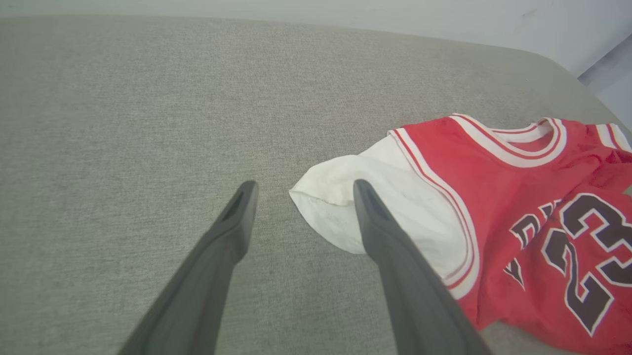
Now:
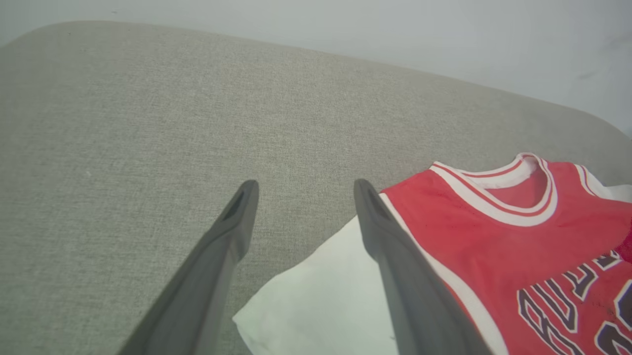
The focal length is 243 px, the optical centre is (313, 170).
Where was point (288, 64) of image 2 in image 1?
[190, 38]
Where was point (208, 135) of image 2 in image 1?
[88, 129]
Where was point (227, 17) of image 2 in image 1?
out of view
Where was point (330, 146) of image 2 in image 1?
[227, 121]
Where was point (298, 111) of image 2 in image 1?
[195, 88]
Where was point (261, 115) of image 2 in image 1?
[150, 98]
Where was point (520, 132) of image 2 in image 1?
[446, 80]
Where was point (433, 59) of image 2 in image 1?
[370, 14]
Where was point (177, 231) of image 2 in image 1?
[53, 234]
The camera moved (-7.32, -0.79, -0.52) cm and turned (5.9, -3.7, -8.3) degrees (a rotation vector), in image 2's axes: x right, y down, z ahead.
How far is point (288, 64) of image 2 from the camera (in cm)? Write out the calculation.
Same point in image 1: (190, 38)
Lens distortion: small
Without the rotation = (190, 38) rotated by (-5.9, 3.7, 8.3) degrees = (231, 58)
Parallax in x = 231 - 288 = -57 px
Pixels from centre = 231 - 313 = -82 px
Depth = (focal length · move right - pixels from centre · move ahead) / parallax = (243 · (-7.32) - (-82) · (-0.52)) / (-57) = (-1778.76 - 42.64) / (-57) = -1821.4 / (-57) = 32.0 cm
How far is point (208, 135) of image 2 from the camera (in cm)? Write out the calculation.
Same point in image 1: (88, 129)
Lens distortion: too large to triangulate
Depth by eye ≈ 21.1 cm
